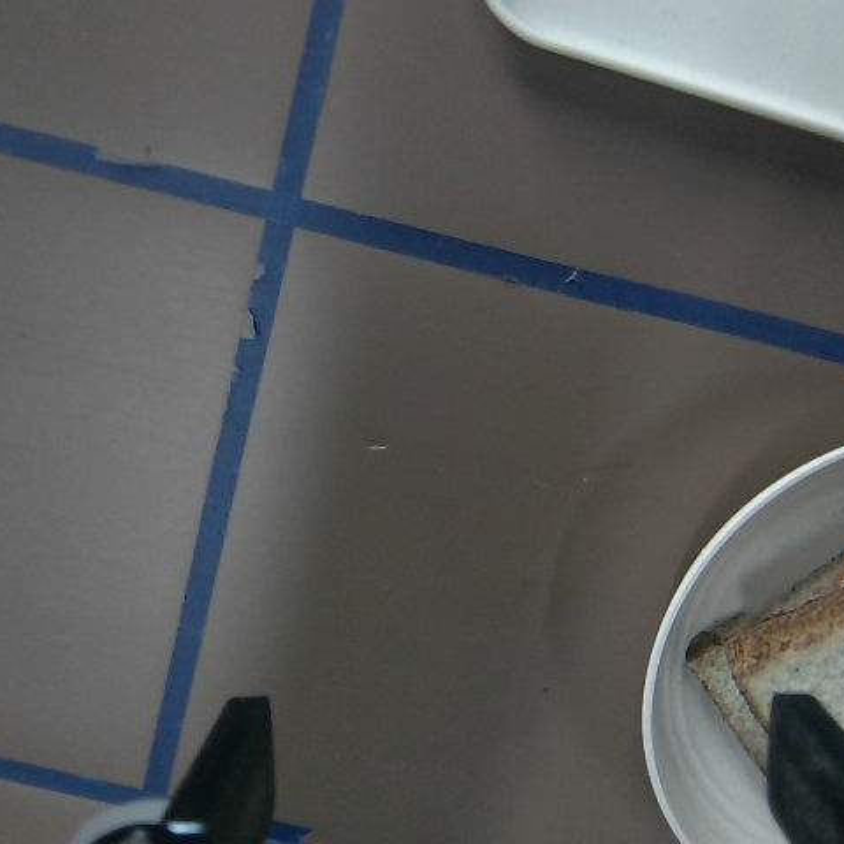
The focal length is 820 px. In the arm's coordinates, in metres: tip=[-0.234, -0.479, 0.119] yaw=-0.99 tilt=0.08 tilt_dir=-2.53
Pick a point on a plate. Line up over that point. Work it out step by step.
Plate: at (818, 510)
Going straight down, the gripper lands at: (485, 510)
Offset right in the image ≈ 0.116 m
Offset up in the image ≈ 0.000 m
Image right, in the arm's axes = (cos(yaw), sin(yaw)) = (cos(-0.99), sin(-0.99)) = (0.549, -0.836)
Image up, in the arm's axes = (-sin(yaw), cos(yaw)) = (0.836, 0.549)
Move = offset right × image right + offset up × image up = 0.116 × (0.549, -0.836) + 0.000 × (0.836, 0.549) = (0.064, -0.097) m
Target = tip + move = (-0.234, -0.479) + (0.064, -0.097) = (-0.170, -0.576) m
Distance to move = √(0.064² + (-0.097)²) = 0.116 m
Lined up before moving (within 0.02 m)? 0.116 ≥ 0.02, so no
